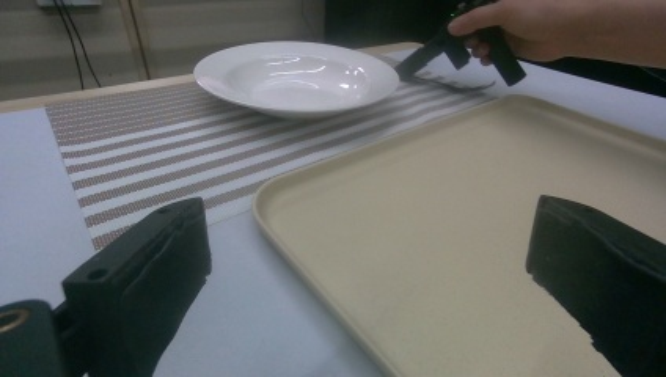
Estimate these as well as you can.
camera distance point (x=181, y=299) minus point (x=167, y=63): -133.0 cm
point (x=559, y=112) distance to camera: 38.7 cm
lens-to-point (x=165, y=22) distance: 133.4 cm
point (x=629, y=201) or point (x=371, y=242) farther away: point (x=629, y=201)
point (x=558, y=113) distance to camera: 38.9 cm
